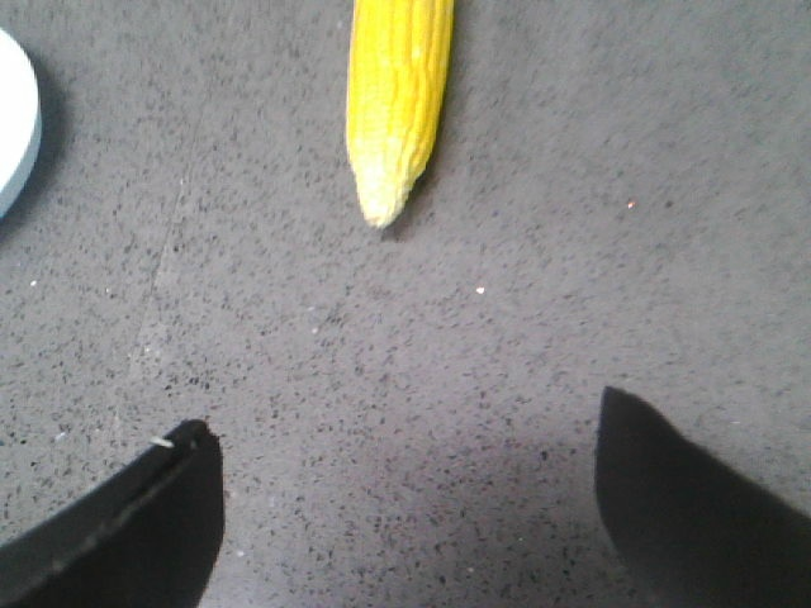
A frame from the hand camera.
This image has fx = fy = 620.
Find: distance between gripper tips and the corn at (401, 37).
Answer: 9.1 in.
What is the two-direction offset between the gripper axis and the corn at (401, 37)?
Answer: Left: 0.2 in and up: 3.1 in.
